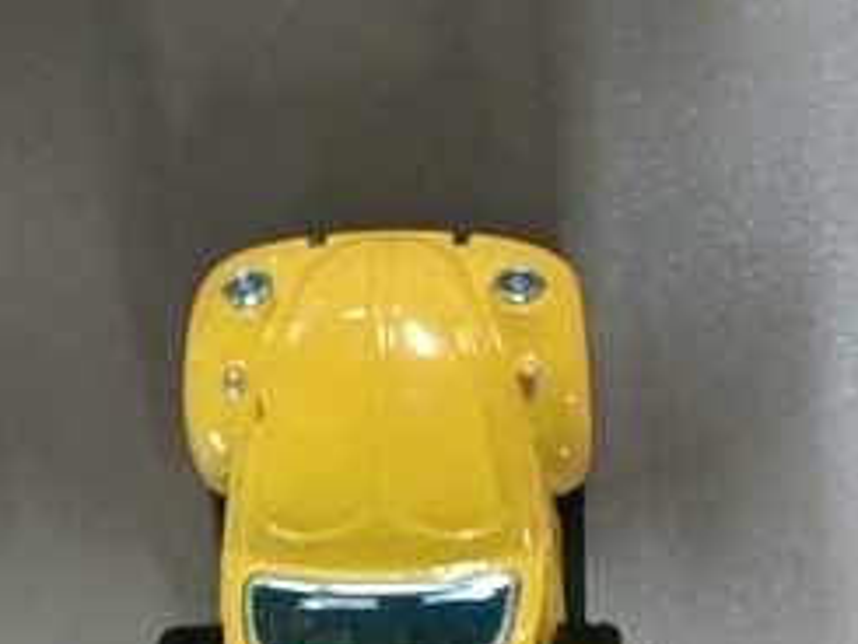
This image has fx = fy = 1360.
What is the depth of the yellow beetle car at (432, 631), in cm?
13.3
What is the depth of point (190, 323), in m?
0.15
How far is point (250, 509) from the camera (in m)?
0.14
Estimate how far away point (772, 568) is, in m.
0.17
